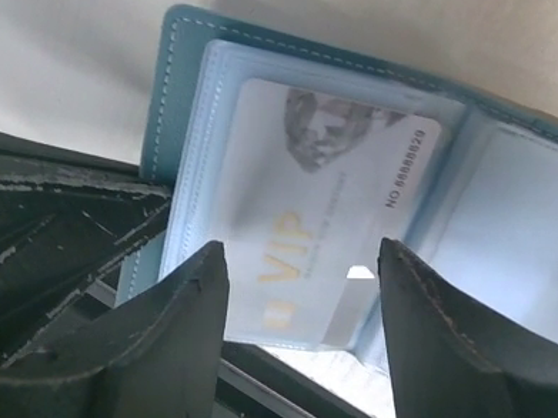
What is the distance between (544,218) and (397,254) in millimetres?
48

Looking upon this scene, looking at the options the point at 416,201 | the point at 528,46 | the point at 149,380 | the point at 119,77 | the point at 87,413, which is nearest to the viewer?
the point at 87,413

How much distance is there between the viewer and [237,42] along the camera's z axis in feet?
0.480

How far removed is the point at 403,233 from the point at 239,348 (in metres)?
0.090

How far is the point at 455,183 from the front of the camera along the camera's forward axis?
0.151m

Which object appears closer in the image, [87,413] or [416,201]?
[87,413]

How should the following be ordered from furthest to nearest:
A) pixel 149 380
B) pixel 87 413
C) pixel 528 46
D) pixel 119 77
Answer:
pixel 119 77
pixel 528 46
pixel 149 380
pixel 87 413

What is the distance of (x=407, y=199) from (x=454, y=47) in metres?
0.044

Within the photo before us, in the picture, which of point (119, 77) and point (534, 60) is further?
point (119, 77)

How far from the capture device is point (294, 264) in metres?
0.174

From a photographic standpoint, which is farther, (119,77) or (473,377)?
(119,77)

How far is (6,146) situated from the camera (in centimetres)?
14.3

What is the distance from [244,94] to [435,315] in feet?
0.261

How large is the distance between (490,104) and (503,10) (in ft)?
0.079

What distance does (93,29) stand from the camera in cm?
17.9

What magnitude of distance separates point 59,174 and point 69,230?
0.015m

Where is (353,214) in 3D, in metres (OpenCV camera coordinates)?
(0.022, 0.002, 0.164)

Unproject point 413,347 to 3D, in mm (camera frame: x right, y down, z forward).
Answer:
(25, 25, 102)

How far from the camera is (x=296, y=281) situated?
0.177 meters

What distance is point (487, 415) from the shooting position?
6.1cm

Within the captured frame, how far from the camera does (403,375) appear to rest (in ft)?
0.370

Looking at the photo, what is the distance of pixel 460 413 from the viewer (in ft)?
0.236

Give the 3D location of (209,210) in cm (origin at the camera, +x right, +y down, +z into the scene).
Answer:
(-2.0, 0.0, 16.3)
